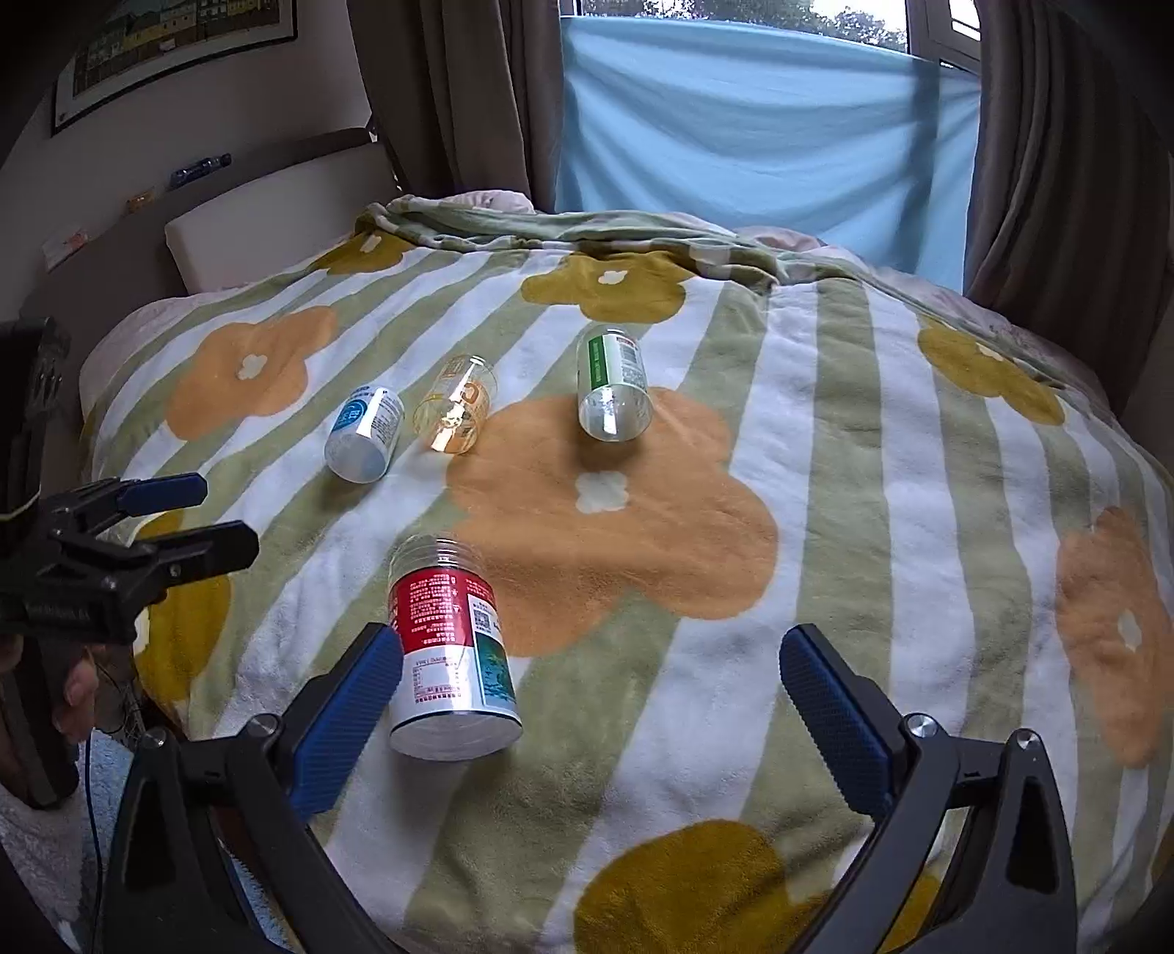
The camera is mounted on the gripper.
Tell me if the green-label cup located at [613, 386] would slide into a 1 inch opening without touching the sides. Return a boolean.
False
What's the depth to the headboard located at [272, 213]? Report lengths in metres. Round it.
It's about 0.69 metres away.
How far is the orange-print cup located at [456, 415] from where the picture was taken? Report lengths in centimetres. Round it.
Roughly 37 centimetres.
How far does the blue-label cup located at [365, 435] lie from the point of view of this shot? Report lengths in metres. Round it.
Somewhere near 0.34 metres.
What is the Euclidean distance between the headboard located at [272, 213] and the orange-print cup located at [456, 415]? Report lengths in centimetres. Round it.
About 92 centimetres.
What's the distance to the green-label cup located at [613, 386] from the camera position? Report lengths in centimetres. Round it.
Roughly 35 centimetres from the viewpoint.
